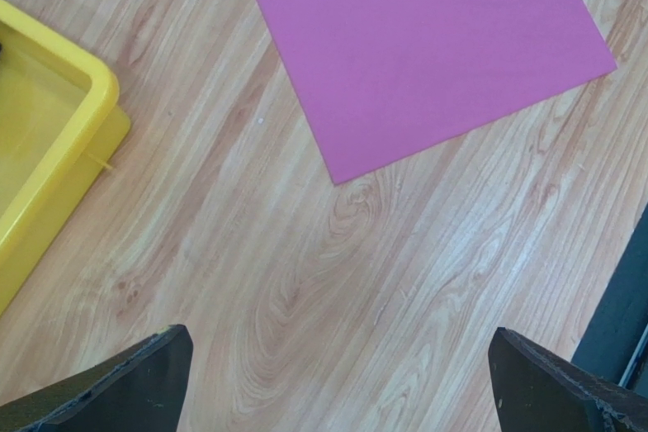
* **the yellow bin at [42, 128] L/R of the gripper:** Left
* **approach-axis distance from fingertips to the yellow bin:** 0.239m
